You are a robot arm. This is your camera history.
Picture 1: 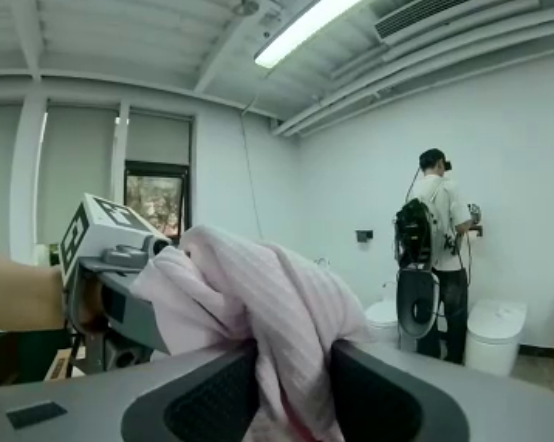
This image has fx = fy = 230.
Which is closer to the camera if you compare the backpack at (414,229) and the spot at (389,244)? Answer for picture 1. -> The backpack at (414,229) is in front.
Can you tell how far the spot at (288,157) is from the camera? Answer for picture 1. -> Somewhere near 3.24 m.
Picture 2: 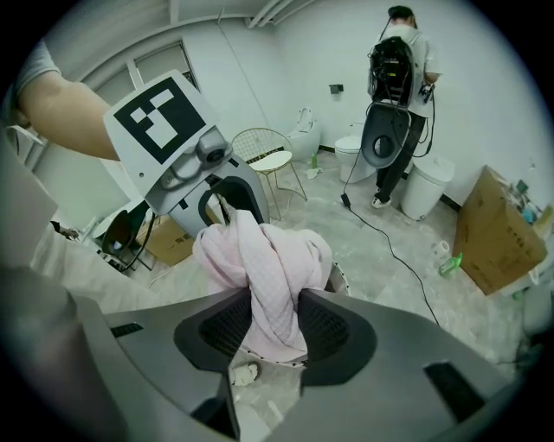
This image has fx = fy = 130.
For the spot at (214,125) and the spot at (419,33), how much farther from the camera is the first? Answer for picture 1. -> by 1.29 m
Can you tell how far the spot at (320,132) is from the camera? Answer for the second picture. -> Roughly 1.77 m from the viewpoint.
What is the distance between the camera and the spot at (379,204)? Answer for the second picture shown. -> The depth is 1.02 m.
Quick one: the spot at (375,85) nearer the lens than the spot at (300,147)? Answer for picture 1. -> yes
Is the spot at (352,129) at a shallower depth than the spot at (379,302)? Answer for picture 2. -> no
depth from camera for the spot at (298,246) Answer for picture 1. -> Depth: 3.22 m.
